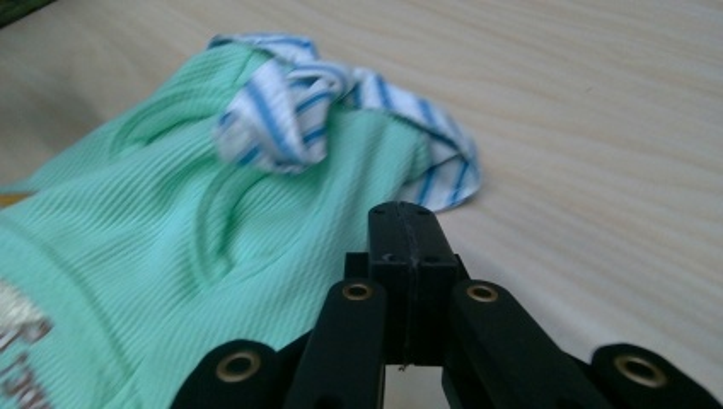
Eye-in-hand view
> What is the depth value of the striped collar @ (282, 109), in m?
About 0.120 m
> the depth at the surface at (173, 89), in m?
About 0.172 m
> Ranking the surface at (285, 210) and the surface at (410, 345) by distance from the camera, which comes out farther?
The surface at (285, 210)
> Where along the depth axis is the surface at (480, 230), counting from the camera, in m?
About 0.145 m
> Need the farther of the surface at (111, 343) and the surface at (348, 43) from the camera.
The surface at (348, 43)
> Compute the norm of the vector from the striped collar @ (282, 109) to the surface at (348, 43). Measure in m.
About 0.110 m
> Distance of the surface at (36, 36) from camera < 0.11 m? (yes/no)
No
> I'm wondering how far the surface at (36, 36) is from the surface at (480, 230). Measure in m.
About 0.310 m
